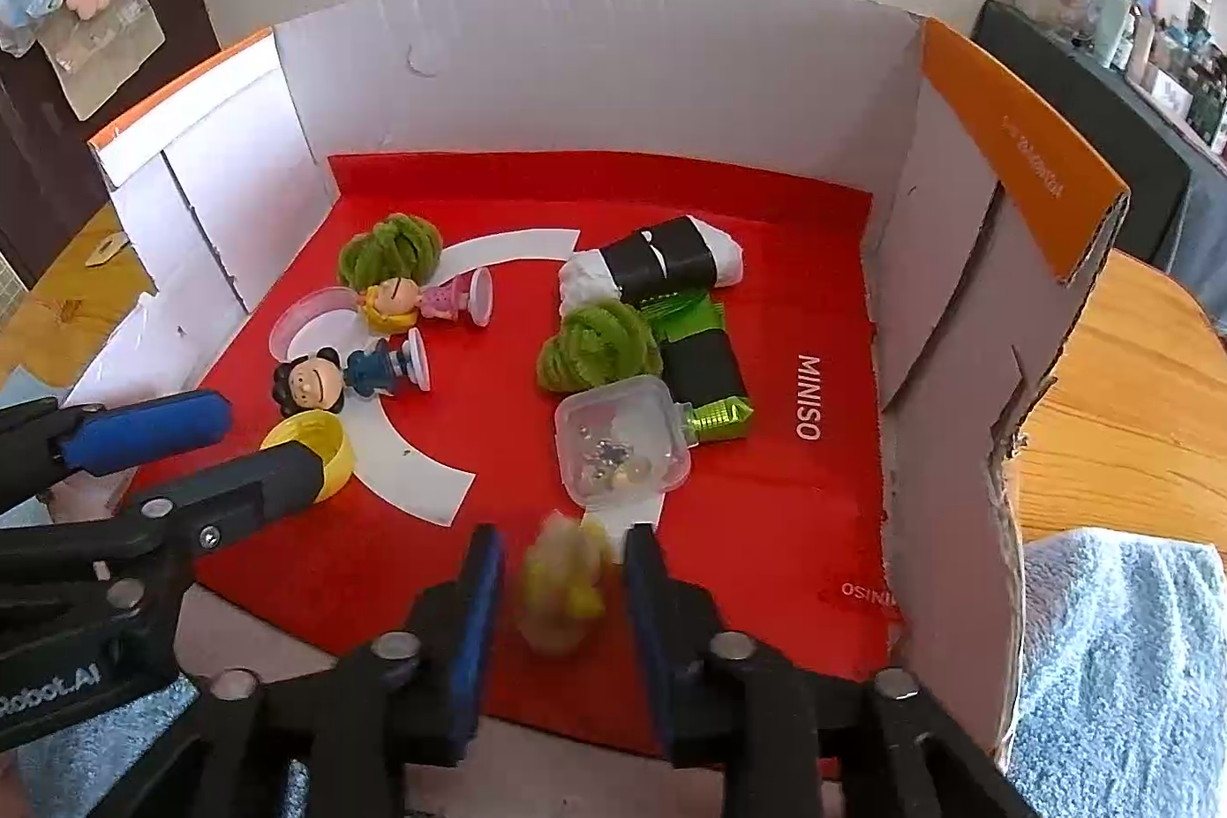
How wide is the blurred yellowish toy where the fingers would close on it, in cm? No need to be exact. 2
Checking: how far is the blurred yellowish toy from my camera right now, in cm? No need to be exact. 12
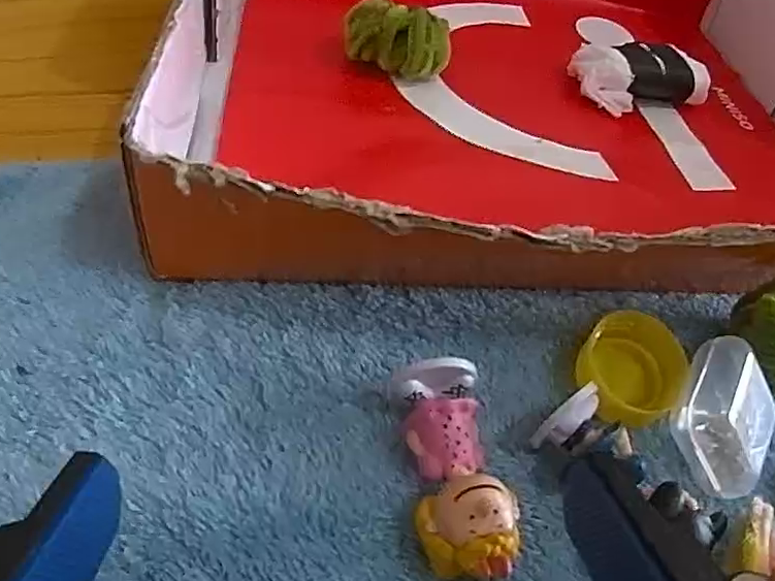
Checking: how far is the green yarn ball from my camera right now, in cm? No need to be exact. 22
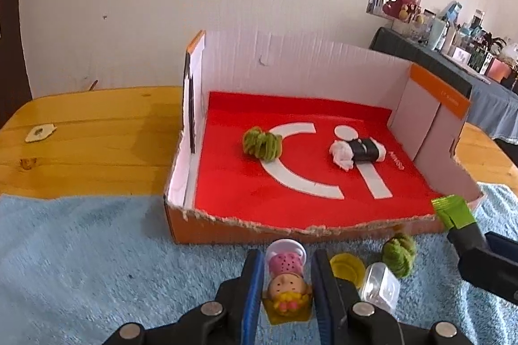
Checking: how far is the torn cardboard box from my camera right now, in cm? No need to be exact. 32
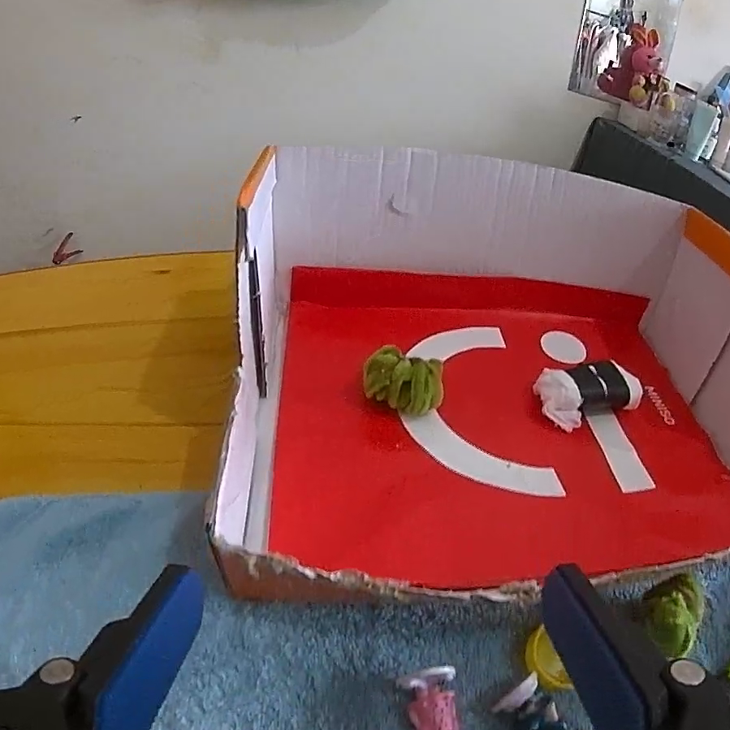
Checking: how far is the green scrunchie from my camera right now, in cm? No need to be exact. 24
